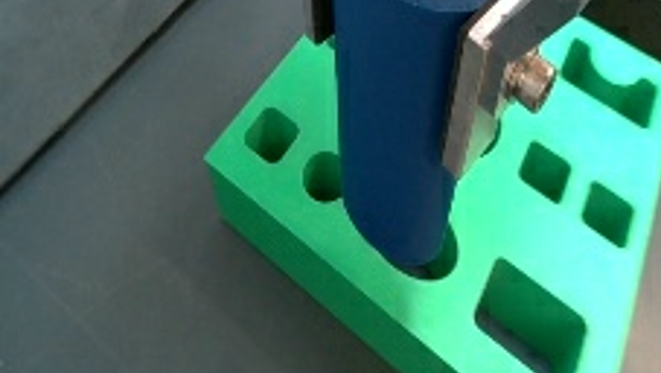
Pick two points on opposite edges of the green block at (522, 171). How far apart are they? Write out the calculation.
Real size ≈ 24.3 cm
Endpoints: (373, 346), (628, 47)
Apparent size = √((628 - 373)² + (346 - 47)²) = 393 px
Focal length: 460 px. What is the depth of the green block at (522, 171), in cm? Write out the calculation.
Depth = focal length × real size / apparent size = 460 × 24.3 / 393 = 28.4 cm
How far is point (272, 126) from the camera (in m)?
0.291
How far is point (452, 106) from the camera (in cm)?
13.6
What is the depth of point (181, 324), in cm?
26.9
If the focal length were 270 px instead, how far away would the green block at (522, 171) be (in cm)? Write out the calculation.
Depth = focal length × real size / apparent size = 270 × 24.3 / 393 = 16.7 cm
